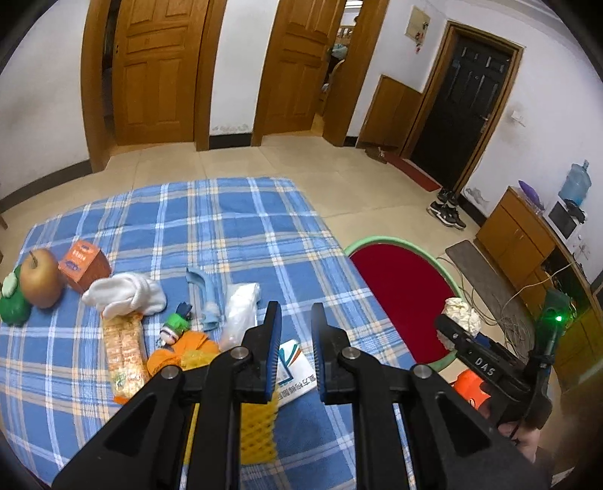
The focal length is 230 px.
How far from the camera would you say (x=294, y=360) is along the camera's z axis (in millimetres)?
187

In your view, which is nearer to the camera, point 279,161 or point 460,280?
point 460,280

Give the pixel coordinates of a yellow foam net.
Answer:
(258,430)

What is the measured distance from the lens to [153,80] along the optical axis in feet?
3.848

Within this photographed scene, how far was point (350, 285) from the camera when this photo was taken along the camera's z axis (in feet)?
0.933

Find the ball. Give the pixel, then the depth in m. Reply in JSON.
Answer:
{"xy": [462, 311], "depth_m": 0.202}

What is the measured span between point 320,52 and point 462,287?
7.778ft

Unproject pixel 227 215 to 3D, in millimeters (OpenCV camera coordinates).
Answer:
(-101, -49, 317)

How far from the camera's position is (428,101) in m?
2.006

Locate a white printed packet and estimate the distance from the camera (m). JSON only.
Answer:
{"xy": [296, 371], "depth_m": 0.180}

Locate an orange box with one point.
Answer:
(85, 264)

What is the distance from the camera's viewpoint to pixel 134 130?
142.4 cm

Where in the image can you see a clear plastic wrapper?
(241, 305)

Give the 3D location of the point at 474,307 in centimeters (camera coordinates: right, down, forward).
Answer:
(104.4, 34.2, 105.2)

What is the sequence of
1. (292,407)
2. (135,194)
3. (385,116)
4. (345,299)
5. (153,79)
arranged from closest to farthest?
(292,407), (345,299), (135,194), (153,79), (385,116)

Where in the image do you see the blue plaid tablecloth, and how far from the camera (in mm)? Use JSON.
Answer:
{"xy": [226, 234], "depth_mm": 295}

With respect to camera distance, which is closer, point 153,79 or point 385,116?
point 153,79

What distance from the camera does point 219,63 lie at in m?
1.136

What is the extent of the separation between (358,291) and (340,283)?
0.026 m

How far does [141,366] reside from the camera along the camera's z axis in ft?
0.478

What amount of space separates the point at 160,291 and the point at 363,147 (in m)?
2.596

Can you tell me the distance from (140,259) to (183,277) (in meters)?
0.068

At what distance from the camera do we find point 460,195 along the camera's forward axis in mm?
2015
